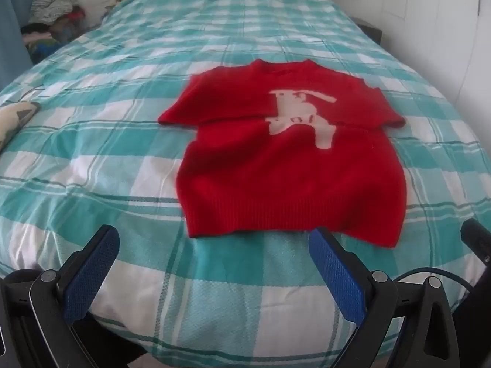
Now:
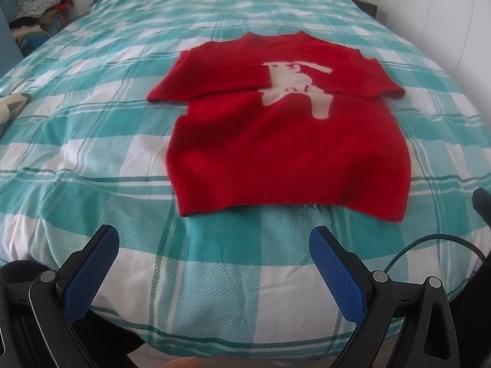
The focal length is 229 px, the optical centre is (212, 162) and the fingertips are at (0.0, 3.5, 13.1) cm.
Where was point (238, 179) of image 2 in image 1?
[245, 206]
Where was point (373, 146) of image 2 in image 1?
[372, 176]
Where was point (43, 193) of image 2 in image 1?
[54, 205]
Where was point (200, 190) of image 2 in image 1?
[208, 214]
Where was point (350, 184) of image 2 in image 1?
[349, 212]
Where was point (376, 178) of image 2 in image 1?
[374, 207]
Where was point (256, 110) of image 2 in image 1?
[263, 139]
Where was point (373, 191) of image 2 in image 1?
[370, 219]
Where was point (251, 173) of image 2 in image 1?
[256, 200]
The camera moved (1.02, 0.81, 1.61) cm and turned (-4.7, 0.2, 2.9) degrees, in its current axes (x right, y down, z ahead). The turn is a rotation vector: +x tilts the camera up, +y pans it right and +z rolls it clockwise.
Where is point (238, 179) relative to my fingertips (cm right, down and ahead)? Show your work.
Match in image 1: (245, 206)
Lens distortion: small
With the camera's turn undone = (245, 206) rotated by (4.7, -0.2, -2.9) degrees = (245, 185)
Shift in x = 245 − 238 = 7 px, too small to triangulate
Depth by eye ≈ 23.3 cm
Right of the camera = (x − centre x) × depth ÷ focal length = (238 − 212) × 23.3 ÷ 229 = 2.6 cm
Down from the camera = (y − centre y) × depth ÷ focal length = (179 − 162) × 23.3 ÷ 229 = 1.7 cm
From the fingertips = (right, down, depth) − fingertips = (2.6, 1.7, 23.3) − (0.0, 3.5, 13.1) = (2.6, -1.8, 10.2) cm
Between the fingers? no
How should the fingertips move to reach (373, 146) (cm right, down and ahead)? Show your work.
Match in image 1: (372, 176)
Lens distortion: too large to triangulate
Depth by eye ≈ 24.4 cm
Right of the camera ≈ 21.1 cm
Down from the camera ≈ -2.1 cm
From the fingertips = (right, down, depth) − fingertips = (21.1, -2.1, 24.4) − (0.0, 3.5, 13.1) = (21.1, -5.6, 11.3) cm
Between the fingers? no
